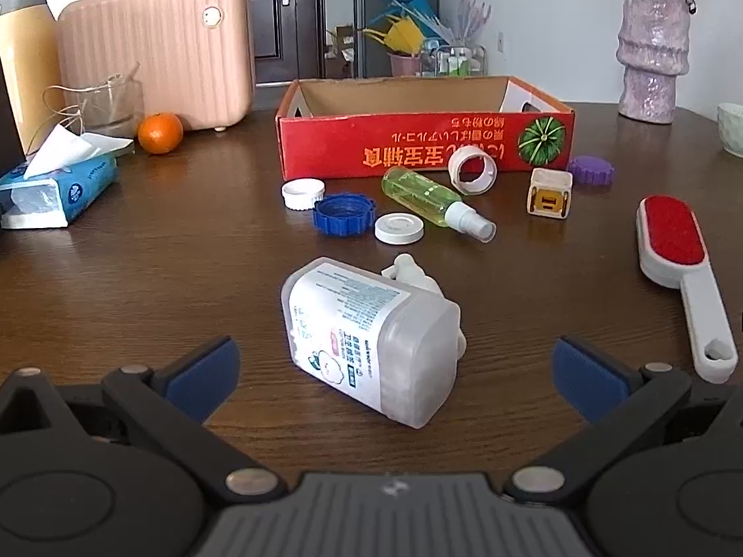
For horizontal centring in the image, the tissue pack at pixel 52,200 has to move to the right.
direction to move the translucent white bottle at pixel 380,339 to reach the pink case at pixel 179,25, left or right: left
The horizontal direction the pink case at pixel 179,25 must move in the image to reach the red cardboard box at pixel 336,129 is right.
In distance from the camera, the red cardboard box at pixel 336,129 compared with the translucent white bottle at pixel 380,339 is farther.
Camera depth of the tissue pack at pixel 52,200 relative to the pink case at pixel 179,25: closer.
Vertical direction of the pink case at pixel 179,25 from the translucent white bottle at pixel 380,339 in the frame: up
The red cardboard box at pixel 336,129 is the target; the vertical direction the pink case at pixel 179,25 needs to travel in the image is down.
